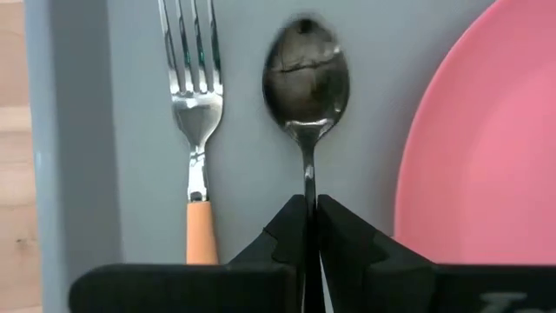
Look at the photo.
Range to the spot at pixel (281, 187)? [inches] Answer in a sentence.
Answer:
In camera coordinates, the spot at pixel (281, 187) has a depth of 6 inches.
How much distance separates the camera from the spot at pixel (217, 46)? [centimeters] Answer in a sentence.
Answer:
The spot at pixel (217, 46) sits 13 centimeters from the camera.
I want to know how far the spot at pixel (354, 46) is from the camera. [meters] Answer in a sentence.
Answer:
The range from the camera to the spot at pixel (354, 46) is 0.14 meters.
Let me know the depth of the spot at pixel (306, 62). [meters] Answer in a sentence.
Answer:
From where the picture was taken, the spot at pixel (306, 62) is about 0.12 meters away.
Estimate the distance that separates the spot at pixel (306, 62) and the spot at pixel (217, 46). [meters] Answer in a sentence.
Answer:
A string stretched from the spot at pixel (306, 62) to the spot at pixel (217, 46) would measure 0.04 meters.
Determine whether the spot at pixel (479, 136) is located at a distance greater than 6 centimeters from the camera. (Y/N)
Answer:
Y
